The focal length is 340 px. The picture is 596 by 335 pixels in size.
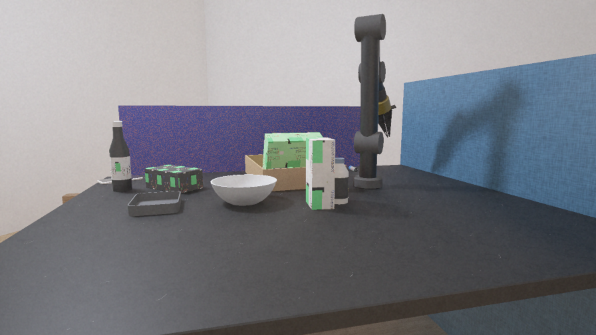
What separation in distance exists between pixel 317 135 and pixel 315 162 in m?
0.45

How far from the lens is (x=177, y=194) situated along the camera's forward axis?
1.04 meters

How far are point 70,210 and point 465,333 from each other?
4.672ft

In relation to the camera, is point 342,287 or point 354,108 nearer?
point 342,287

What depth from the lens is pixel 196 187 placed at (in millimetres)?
1175

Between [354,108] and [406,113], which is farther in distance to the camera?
[354,108]

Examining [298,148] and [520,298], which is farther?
[298,148]

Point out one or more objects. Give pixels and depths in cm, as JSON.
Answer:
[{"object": "bowl", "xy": [243, 193], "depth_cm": 92.3}, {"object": "box", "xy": [173, 178], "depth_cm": 112.0}, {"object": "bottle", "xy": [340, 182], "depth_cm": 97.9}]

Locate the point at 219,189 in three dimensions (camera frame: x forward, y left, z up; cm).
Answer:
(93.7, 21.4, -5.9)

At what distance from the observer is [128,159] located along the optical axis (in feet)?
3.79

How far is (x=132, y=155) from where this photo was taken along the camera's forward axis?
1.73 m

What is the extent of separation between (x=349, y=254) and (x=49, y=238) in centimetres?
61.9

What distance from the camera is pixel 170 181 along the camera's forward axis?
1.13 metres

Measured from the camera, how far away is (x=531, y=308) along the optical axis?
1.05 meters

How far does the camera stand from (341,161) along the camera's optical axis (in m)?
0.98

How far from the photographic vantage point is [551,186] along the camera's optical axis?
0.97m

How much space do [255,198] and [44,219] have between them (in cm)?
52.3

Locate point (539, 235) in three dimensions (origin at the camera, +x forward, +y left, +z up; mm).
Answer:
(737, -515, -146)
